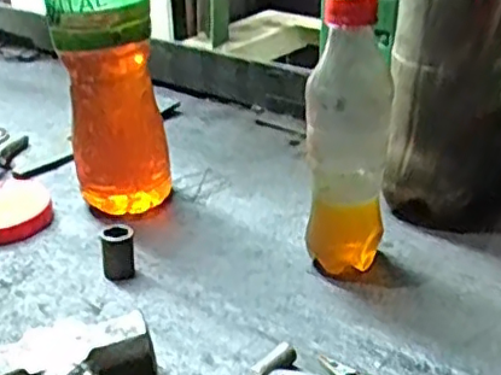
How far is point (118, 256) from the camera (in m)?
0.50
